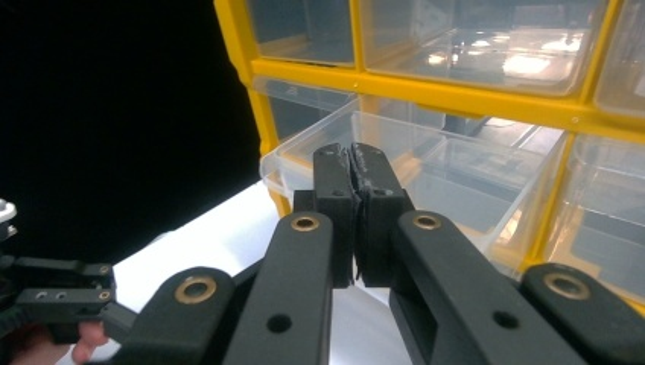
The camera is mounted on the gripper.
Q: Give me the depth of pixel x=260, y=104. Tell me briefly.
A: Around 315 millimetres.
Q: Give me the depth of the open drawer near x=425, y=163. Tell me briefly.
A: Around 204 millimetres.
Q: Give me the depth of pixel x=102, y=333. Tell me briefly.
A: Around 200 millimetres.
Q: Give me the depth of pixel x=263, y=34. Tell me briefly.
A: Around 292 millimetres.
